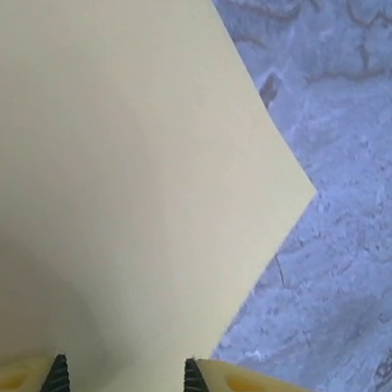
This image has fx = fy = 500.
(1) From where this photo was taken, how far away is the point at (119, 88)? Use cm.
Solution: 9.5
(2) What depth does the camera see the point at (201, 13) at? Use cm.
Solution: 10.9
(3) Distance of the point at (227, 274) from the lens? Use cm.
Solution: 12.4
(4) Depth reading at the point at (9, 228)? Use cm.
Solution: 8.2
